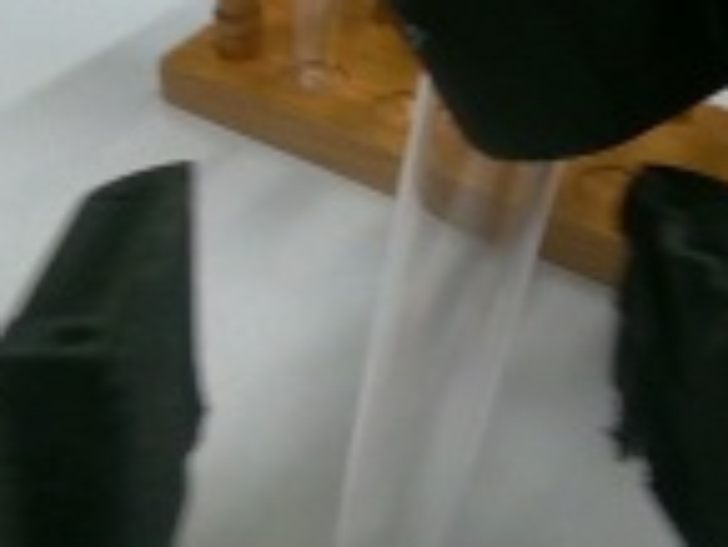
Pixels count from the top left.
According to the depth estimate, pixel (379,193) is 0.293 m from the camera.
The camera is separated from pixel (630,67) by 0.080 m.
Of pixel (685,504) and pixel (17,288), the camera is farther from pixel (17,288).
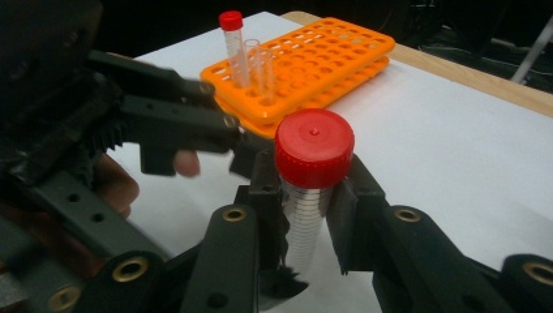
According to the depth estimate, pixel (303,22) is 0.594 m from the camera.
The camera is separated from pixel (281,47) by 0.376 m.
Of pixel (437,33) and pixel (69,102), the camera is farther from pixel (437,33).
